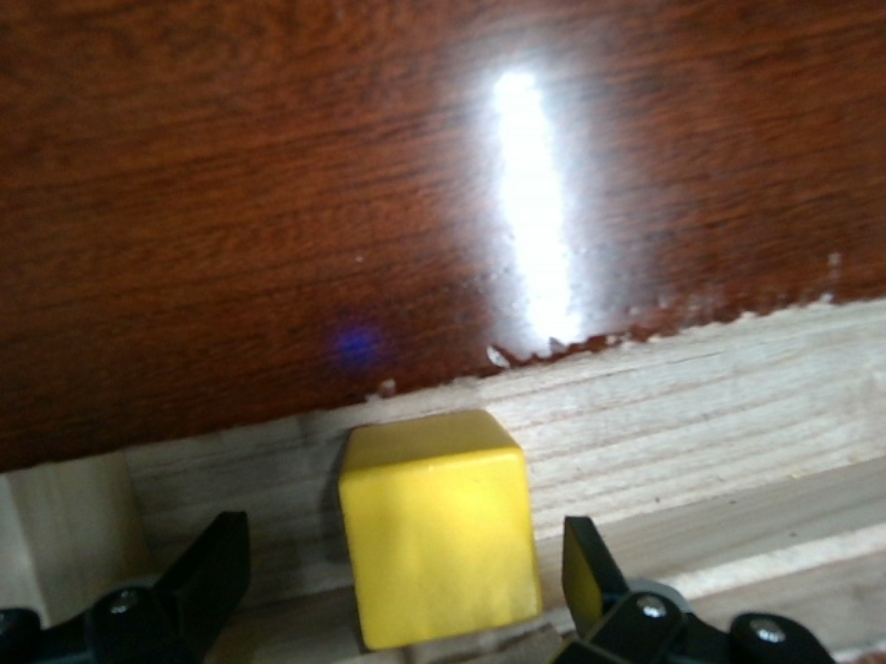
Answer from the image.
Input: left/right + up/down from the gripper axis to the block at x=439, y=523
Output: Jog 0.9 centimetres right and 1.3 centimetres up.
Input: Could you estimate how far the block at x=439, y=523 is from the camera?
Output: 13.9 centimetres or so.
